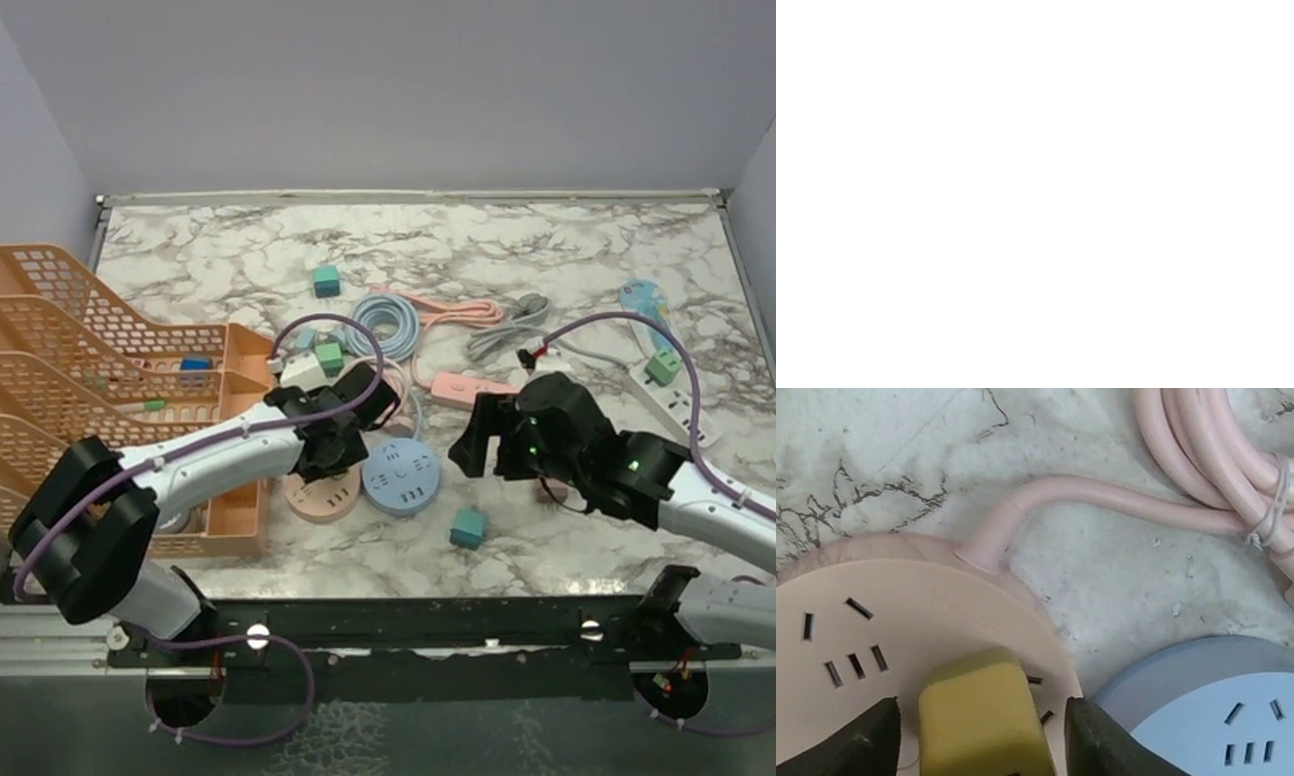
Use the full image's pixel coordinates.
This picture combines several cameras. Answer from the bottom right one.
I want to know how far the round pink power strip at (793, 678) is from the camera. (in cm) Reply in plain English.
The round pink power strip at (793, 678) sits 14.4 centimetres from the camera.
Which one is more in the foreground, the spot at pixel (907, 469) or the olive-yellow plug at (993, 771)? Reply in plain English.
Of the spot at pixel (907, 469) and the olive-yellow plug at (993, 771), the lower depth value goes to the olive-yellow plug at (993, 771).
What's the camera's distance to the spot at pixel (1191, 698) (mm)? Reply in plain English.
From the viewpoint of this photo, the spot at pixel (1191, 698) is 164 millimetres away.
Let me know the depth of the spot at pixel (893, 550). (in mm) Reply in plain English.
The range from the camera to the spot at pixel (893, 550) is 147 millimetres.
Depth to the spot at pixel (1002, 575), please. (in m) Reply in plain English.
Along the camera's viewing axis, the spot at pixel (1002, 575) is 0.161 metres out.
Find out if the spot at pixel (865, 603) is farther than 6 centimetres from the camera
Yep.
